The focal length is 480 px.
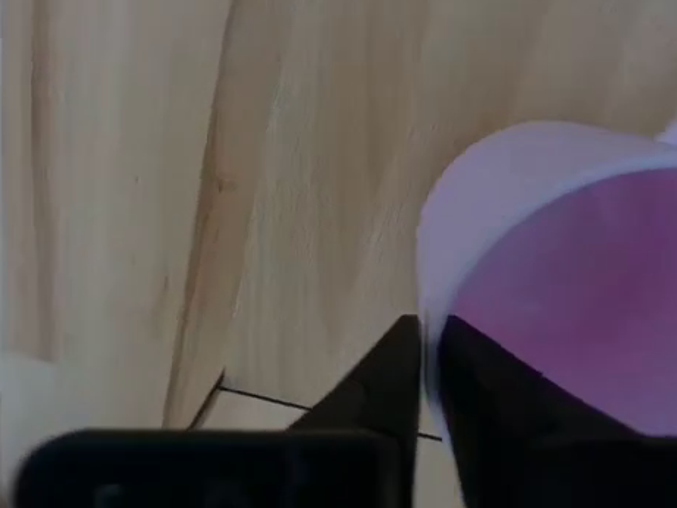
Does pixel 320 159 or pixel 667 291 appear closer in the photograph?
pixel 667 291

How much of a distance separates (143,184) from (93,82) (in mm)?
48

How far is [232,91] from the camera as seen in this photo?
0.219 m

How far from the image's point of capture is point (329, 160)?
0.589 feet

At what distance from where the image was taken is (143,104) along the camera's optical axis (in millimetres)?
226

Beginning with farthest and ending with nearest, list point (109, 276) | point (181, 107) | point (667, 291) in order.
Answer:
point (109, 276) → point (181, 107) → point (667, 291)

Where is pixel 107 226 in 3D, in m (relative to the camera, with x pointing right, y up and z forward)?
(-0.114, 0.013, 0.249)

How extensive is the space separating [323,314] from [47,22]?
173 millimetres

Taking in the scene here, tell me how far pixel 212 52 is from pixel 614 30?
0.530ft

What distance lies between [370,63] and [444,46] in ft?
0.085

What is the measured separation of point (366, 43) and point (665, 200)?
111mm

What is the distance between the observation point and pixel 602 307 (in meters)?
0.158

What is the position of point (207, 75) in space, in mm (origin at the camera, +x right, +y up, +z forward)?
(-57, 79, 218)

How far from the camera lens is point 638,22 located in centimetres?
15.2

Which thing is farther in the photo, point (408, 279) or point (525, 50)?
point (408, 279)

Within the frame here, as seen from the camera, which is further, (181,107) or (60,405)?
(60,405)

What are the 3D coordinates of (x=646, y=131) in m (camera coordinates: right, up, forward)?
(0.114, 0.045, 0.164)

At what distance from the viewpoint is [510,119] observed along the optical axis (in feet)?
0.549

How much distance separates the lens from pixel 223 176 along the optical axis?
9.20 inches

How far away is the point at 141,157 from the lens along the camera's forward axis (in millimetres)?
234

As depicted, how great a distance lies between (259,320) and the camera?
207mm

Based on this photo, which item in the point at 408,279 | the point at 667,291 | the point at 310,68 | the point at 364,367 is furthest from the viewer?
the point at 408,279

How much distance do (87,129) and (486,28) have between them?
0.183 meters
